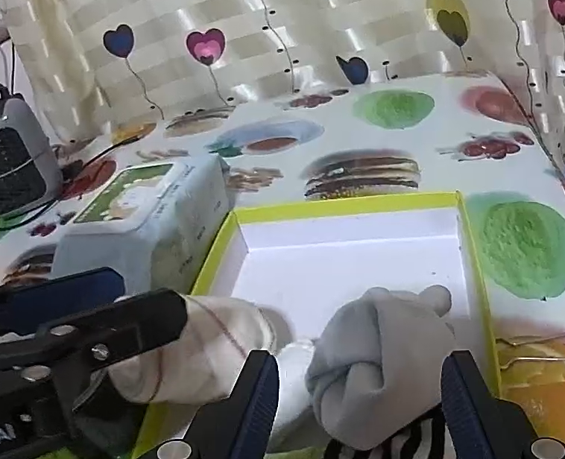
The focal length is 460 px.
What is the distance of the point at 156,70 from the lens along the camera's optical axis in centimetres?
58.4

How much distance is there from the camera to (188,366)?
0.180 metres

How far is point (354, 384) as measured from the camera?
14.5 cm

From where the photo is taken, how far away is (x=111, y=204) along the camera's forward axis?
11.45 inches

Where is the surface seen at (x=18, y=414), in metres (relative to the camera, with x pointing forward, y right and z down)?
(0.083, -0.060, 0.039)

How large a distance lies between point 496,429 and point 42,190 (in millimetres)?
522

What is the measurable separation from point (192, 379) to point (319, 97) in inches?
16.49

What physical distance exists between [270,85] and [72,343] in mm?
539

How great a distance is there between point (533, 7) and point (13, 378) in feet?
1.829

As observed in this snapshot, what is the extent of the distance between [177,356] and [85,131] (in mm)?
593

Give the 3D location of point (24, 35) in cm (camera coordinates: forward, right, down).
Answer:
(55.7, -39.1, -28.3)

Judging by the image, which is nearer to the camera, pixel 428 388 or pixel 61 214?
pixel 428 388

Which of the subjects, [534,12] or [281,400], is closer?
[281,400]

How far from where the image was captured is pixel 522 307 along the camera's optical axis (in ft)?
0.739

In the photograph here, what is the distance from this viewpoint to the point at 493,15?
1.475 feet

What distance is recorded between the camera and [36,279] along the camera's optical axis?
0.372m

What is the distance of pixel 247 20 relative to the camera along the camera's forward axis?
0.559 meters

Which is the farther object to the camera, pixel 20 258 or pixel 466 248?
pixel 20 258

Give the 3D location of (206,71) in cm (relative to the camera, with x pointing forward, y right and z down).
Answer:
(58.1, -10.6, -20.9)

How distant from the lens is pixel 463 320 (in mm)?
225

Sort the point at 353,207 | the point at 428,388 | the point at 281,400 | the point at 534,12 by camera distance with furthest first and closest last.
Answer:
the point at 534,12 > the point at 353,207 > the point at 281,400 > the point at 428,388

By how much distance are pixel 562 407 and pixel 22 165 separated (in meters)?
0.529

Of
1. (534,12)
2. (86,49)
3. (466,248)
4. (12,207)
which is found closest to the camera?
(466,248)
